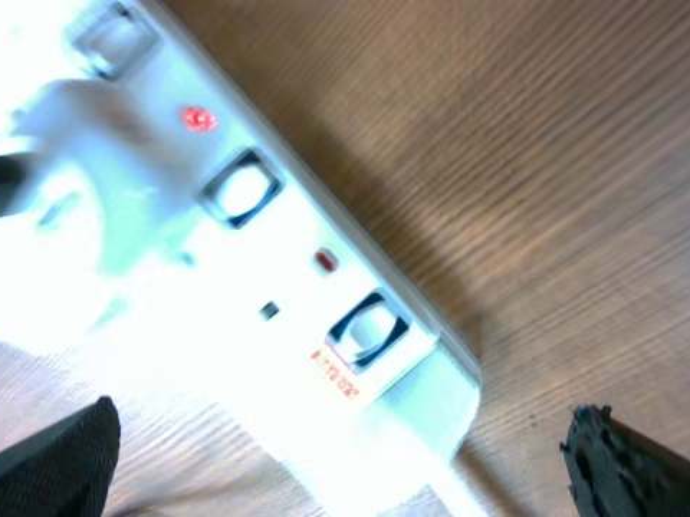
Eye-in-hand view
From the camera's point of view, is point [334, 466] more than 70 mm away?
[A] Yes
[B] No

[A] Yes

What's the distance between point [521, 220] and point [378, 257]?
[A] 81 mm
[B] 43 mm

[B] 43 mm

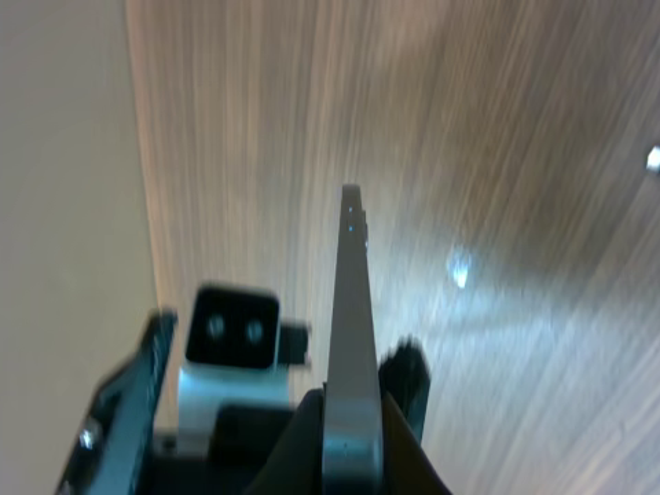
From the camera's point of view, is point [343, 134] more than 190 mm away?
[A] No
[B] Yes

[B] Yes

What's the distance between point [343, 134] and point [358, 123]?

17 mm

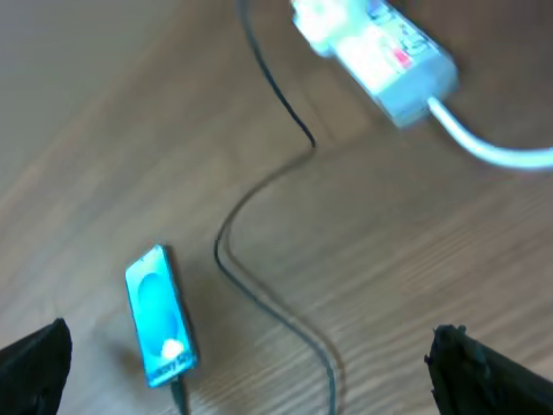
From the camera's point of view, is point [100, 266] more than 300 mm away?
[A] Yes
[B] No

[A] Yes

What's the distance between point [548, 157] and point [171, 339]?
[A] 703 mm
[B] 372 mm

[B] 372 mm

